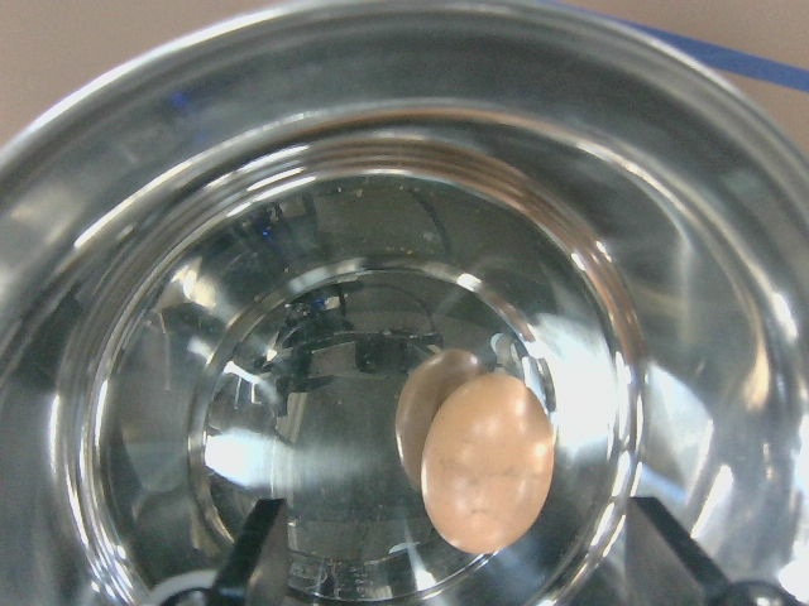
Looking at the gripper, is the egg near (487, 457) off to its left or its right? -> right
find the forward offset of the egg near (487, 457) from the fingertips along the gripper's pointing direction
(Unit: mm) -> The egg near (487, 457) is 28 mm ahead.
